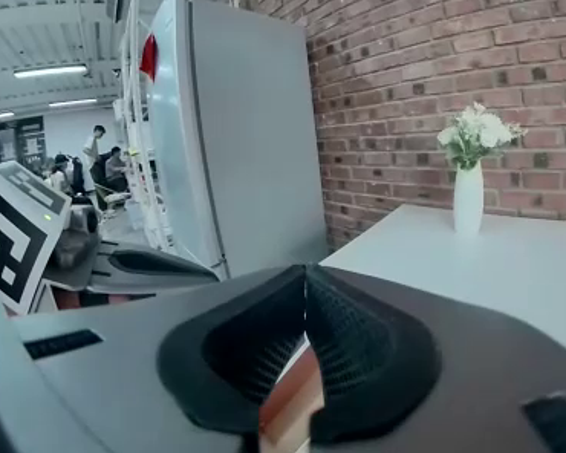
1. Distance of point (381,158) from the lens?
About 790 mm
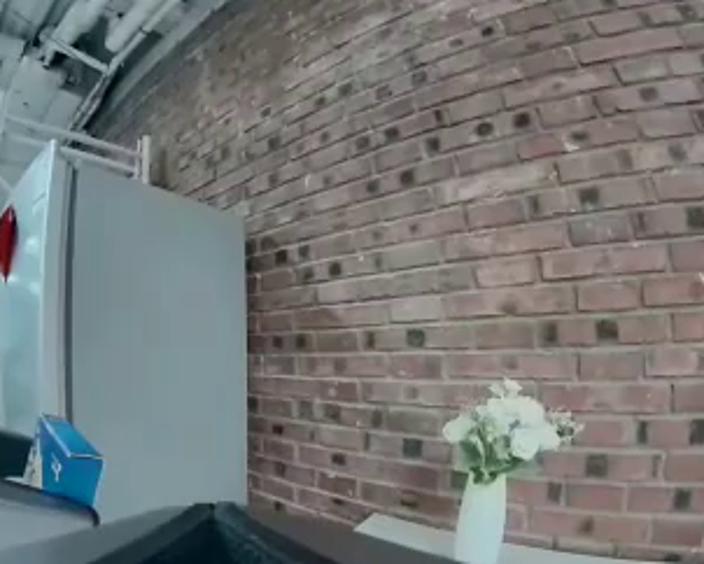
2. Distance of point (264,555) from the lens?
About 69 mm
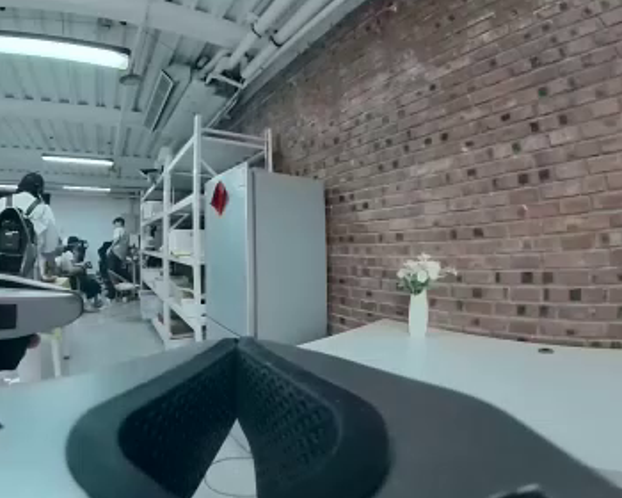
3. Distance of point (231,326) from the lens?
About 1348 mm
